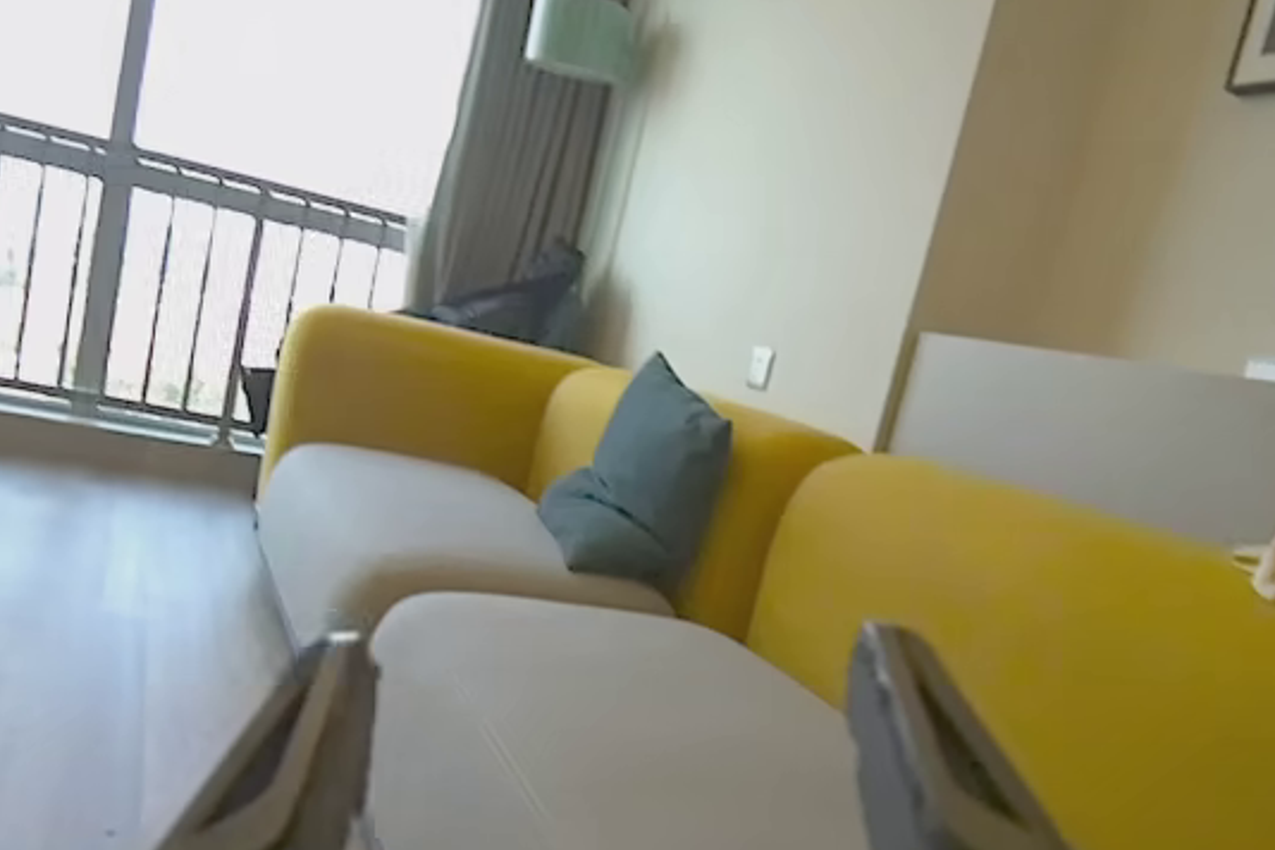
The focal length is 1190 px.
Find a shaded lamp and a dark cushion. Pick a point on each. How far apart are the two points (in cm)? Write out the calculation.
Shaded lamp: pixel (576, 17), depth: about 328.7 cm
Dark cushion: pixel (631, 507), depth: about 187.2 cm
Gap in the image plane: about 131.9 cm
Depth gap = 328.7 - 187.2 = 141.5 cm
Total distance = sqrt(gap in the image plane^2 + depth gap^2) = sqrt(131.9^2 + 141.5^2) = 193.4 cm
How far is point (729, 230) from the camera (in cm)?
271.4
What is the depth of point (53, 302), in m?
3.360
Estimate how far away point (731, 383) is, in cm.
259.0
